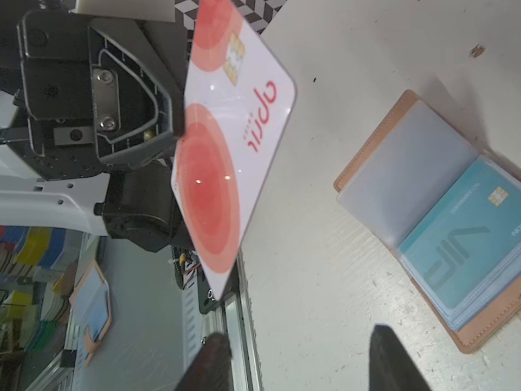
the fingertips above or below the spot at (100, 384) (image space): above
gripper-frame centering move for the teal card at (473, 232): right 5.4in, then down 2.9in
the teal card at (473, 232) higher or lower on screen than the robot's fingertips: higher
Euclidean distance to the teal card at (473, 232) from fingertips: 8.1in
